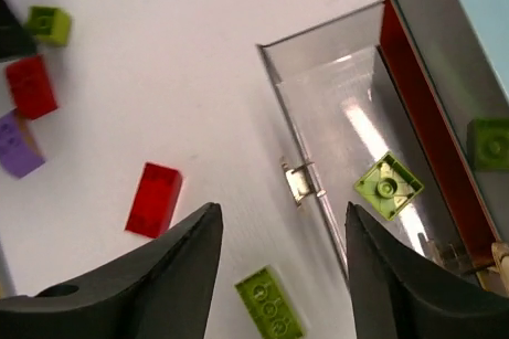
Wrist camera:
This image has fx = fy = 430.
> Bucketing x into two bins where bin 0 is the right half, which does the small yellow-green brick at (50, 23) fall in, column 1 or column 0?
column 1
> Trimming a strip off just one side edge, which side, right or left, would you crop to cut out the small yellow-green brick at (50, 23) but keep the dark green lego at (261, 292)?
left
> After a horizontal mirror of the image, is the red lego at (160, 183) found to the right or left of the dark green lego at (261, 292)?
right
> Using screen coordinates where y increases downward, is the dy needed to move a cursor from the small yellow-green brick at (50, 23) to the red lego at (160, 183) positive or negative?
positive
